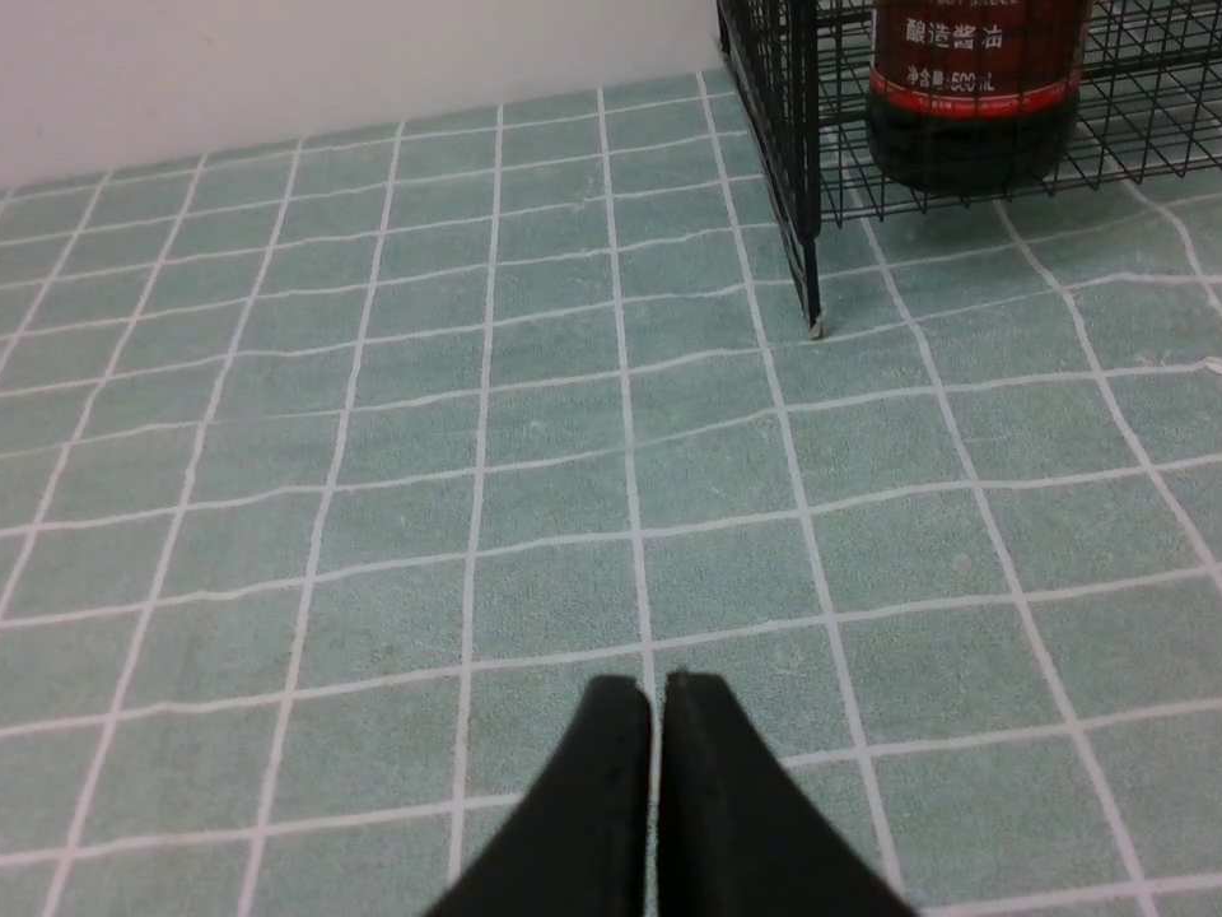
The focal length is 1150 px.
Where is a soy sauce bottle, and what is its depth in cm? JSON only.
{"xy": [978, 59], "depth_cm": 34.8}
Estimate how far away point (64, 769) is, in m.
0.281
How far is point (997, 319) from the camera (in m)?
0.369
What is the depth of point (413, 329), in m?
0.409
